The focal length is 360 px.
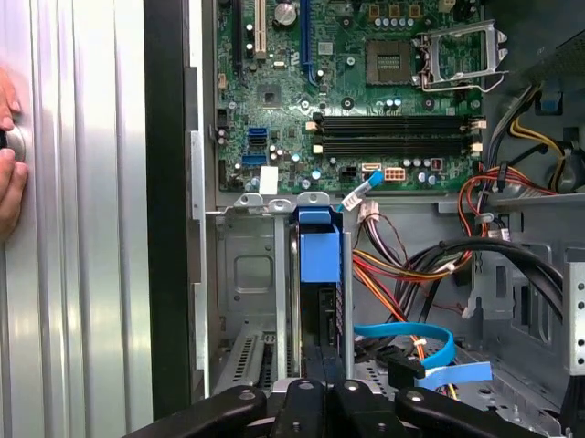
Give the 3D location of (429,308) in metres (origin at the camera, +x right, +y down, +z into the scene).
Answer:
(0.131, 0.082, 0.345)

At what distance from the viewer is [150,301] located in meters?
0.176

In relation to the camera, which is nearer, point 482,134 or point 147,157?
point 147,157

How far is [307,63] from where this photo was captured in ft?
1.055

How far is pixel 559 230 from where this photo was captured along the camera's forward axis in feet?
0.788

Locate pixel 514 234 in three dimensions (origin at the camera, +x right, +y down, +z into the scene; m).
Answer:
(0.180, 0.009, 0.291)

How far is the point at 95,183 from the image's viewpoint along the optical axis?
349 millimetres

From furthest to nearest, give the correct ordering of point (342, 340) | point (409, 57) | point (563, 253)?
point (409, 57) > point (563, 253) > point (342, 340)

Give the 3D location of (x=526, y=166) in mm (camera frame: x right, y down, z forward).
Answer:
(225, -55, 345)

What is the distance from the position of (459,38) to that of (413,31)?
42 millimetres

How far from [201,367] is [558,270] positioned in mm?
224

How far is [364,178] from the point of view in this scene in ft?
1.069

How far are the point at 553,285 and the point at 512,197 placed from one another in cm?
9.4

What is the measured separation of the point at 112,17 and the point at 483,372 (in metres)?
0.415

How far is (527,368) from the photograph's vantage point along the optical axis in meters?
0.277

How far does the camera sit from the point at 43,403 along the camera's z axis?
35.0 centimetres

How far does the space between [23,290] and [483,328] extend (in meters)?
0.445

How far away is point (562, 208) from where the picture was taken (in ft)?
0.775

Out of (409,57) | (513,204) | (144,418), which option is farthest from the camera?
(144,418)

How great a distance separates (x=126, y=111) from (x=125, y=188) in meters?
0.074

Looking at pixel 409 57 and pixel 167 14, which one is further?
pixel 409 57

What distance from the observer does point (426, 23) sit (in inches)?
12.97

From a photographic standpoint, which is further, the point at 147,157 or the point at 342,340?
the point at 342,340
